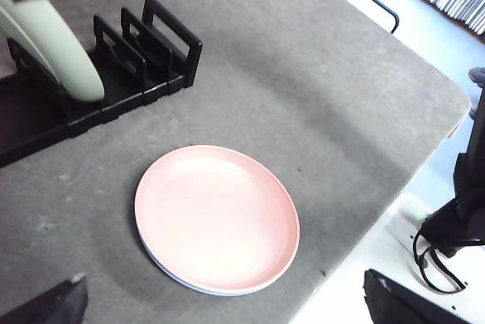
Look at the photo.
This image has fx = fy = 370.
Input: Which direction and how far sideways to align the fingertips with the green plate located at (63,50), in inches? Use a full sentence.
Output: The left-right offset of the green plate located at (63,50) with respect to the end effector is 6.0 in to the left.
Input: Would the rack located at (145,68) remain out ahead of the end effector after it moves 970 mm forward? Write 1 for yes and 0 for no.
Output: 0
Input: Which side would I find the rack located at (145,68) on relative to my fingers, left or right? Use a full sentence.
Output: From the hand's current position, the rack located at (145,68) is to the left.
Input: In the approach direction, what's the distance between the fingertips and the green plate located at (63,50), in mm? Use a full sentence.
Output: The green plate located at (63,50) lies ahead of the gripper tips, along the gripper axis, by 271 mm.
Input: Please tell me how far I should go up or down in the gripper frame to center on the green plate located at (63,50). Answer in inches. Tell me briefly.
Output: You'd move 2.8 in up.
